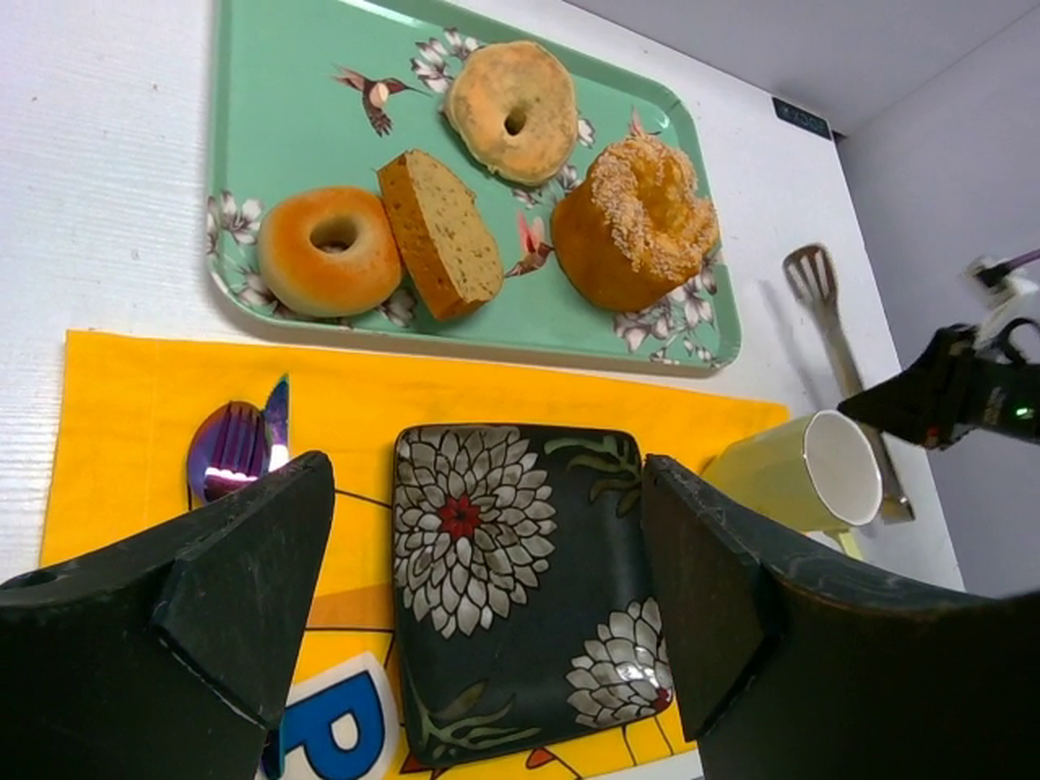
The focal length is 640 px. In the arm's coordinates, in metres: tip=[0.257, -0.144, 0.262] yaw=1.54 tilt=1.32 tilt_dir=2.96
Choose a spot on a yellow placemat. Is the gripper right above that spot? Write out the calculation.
Yellow placemat: at (130, 407)
Where the gripper would land: (272, 574)
Offset right in the picture ≈ -0.086 m
Offset up in the picture ≈ 0.081 m
Picture right, in the arm's axes = (cos(yaw), sin(yaw)) = (cos(1.54), sin(1.54)) = (0.031, 1.000)
Picture up, in the arm's axes = (-sin(yaw), cos(yaw)) = (-1.000, 0.031)
Move = offset right × picture right + offset up × picture up = -0.086 × (0.031, 1.000) + 0.081 × (-1.000, 0.031) = (-0.084, -0.083) m
Goal = tip + move = (0.257, -0.144) + (-0.084, -0.083) = (0.173, -0.227) m
Length of the move = √((-0.084)² + (-0.083)²) = 0.118 m
Lined up (within 0.02 m)? 0.118 ≥ 0.02, so no
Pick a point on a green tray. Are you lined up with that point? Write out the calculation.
Green tray: at (277, 98)
Where the gripper would land: (272, 574)
Offset right in the picture ≈ -0.045 m
Offset up in the picture ≈ 0.318 m
Picture right, in the arm's axes = (cos(yaw), sin(yaw)) = (cos(1.54), sin(1.54)) = (0.031, 1.000)
Picture up, in the arm's axes = (-sin(yaw), cos(yaw)) = (-1.000, 0.031)
Move = offset right × picture right + offset up × picture up = -0.045 × (0.031, 1.000) + 0.318 × (-1.000, 0.031) = (-0.319, -0.035) m
Goal = tip + move = (0.257, -0.144) + (-0.319, -0.035) = (-0.062, -0.179) m
Length of the move = √((-0.319)² + (-0.035)²) = 0.321 m
Lined up (within 0.02 m)? 0.321 ≥ 0.02, so no
